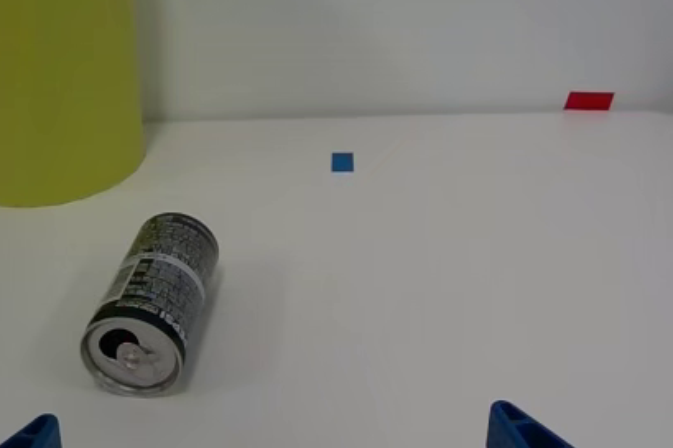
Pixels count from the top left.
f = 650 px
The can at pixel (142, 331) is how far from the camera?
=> 318 mm.
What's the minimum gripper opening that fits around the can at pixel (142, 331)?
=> 49 mm.
